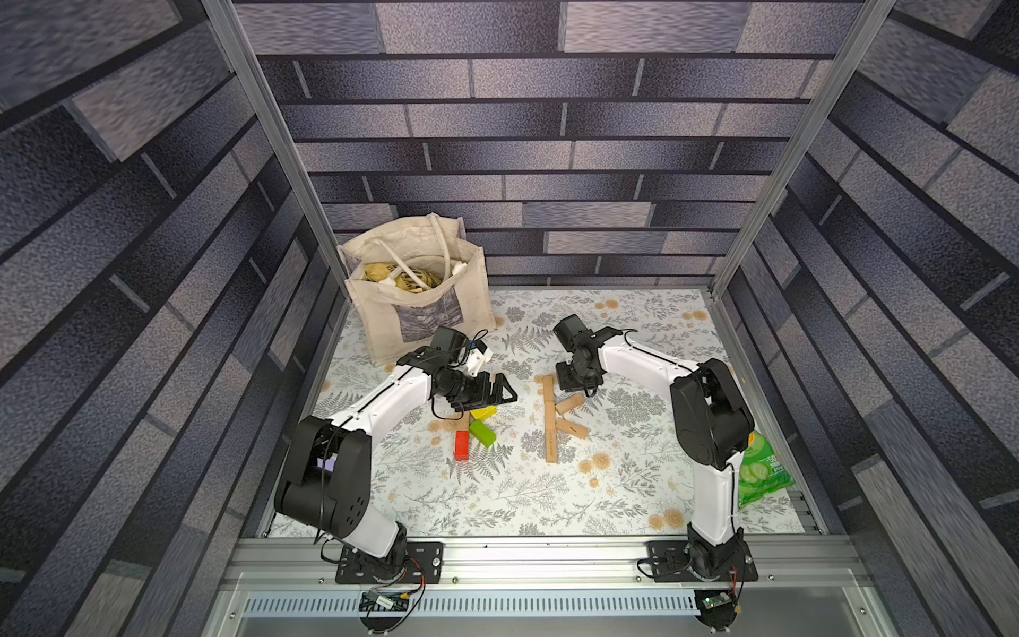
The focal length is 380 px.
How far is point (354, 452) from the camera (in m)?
0.45
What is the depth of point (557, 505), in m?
0.83
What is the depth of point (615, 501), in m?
0.83
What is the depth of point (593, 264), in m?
1.21
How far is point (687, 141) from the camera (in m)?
0.92
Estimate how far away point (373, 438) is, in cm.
49.6
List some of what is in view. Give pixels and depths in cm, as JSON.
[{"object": "red block", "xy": [462, 449], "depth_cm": 88.5}, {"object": "green block", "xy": [480, 430], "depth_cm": 92.0}, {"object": "beige canvas tote bag", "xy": [411, 280], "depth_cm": 91.5}, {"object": "aluminium front rail", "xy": [539, 571], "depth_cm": 76.7}]
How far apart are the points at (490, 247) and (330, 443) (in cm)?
78.5
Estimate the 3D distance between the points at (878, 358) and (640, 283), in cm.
65.0
